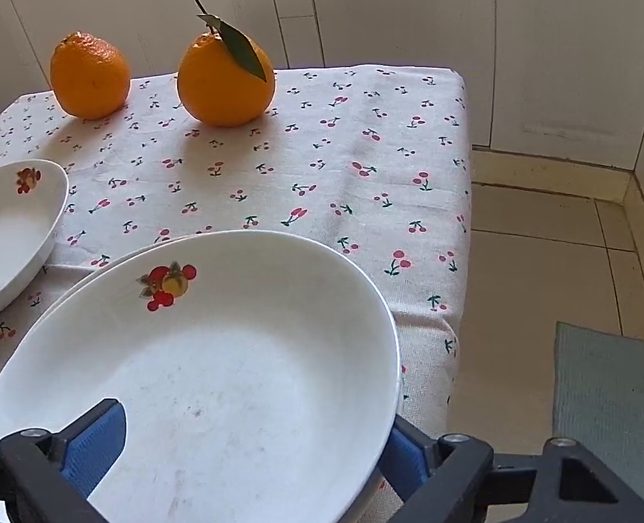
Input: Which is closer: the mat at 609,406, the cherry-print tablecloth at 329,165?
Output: The cherry-print tablecloth is closer to the camera.
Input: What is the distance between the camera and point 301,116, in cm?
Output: It's 39.1 cm away.
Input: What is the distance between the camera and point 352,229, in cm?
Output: Roughly 28.7 cm from the viewpoint.
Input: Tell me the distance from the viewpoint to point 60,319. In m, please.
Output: Looks like 0.201 m.
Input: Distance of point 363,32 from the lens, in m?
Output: Looks like 0.961 m.
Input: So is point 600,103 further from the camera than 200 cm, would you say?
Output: no
